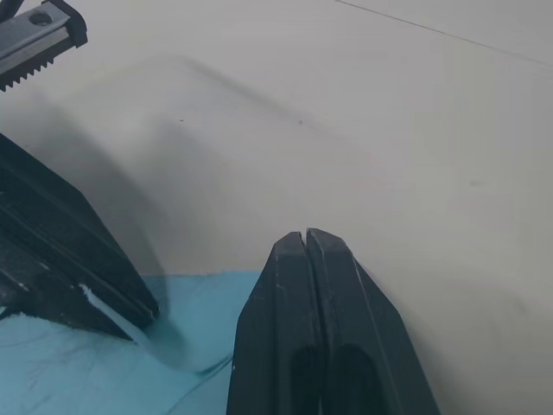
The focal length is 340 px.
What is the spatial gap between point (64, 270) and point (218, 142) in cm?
8.5

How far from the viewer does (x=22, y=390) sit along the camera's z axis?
88 millimetres

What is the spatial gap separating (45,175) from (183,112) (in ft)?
0.28

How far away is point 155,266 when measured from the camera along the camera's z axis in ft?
0.35

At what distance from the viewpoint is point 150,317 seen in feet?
0.29

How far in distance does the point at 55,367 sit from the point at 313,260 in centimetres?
7.6

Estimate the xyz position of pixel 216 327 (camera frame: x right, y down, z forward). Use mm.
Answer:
(-16, 33, 91)

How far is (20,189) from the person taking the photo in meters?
0.08

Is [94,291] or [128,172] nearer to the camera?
[94,291]

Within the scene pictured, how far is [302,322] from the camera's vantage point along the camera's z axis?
0.06 m

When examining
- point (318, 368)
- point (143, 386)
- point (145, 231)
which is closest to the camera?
point (318, 368)

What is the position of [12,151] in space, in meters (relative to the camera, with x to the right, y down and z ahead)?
(-0.069, -0.014, 0.087)

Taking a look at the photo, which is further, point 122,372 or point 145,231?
point 145,231

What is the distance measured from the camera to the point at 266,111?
0.15m

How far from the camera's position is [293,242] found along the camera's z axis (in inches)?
3.29

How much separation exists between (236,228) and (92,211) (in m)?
0.04

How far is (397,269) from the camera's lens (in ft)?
0.32

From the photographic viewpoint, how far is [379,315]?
0.210 feet

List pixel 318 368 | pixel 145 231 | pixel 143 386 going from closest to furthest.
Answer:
pixel 318 368
pixel 143 386
pixel 145 231

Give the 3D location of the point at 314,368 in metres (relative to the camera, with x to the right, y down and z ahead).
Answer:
(0.007, 0.028, 0.058)

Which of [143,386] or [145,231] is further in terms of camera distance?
[145,231]

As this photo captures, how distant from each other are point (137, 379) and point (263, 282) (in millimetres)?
44

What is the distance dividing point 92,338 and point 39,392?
0.02m
